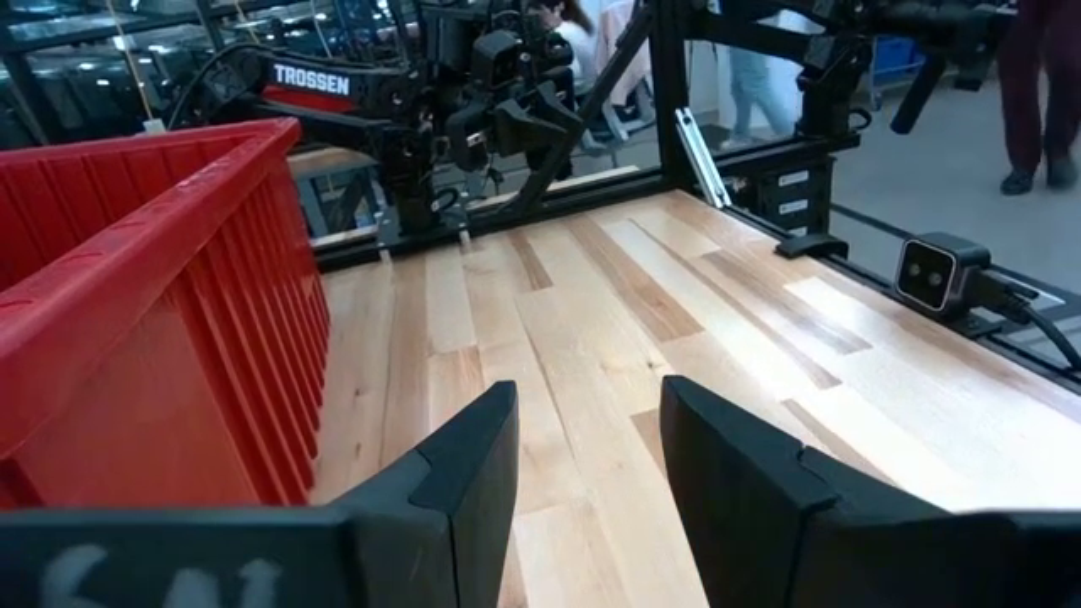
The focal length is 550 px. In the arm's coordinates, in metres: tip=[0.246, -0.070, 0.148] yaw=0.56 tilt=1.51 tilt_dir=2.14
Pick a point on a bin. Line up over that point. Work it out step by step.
Bin: at (166, 320)
Spot straight below the gripper: below the picture
Offset right in the picture ≈ -0.145 m
Offset up in the picture ≈ 0.080 m
Picture right, in the arm's axes = (cos(yaw), sin(yaw)) = (cos(0.56), sin(0.56)) = (0.847, 0.531)
Picture up, in the arm's axes = (-sin(yaw), cos(yaw)) = (-0.531, 0.847)
Move = offset right · picture right + offset up · picture up = -0.145 · (0.847, 0.531) + 0.080 · (-0.531, 0.847) = (-0.165, -0.009) m
New position = tip + move = (0.246, -0.070) + (-0.165, -0.009) = (0.081, -0.079) m
Length of the move = √((-0.165)² + (-0.009)²) = 0.165 m
Lined up already (within 0.02 m)? 0.165 ≥ 0.02, so no
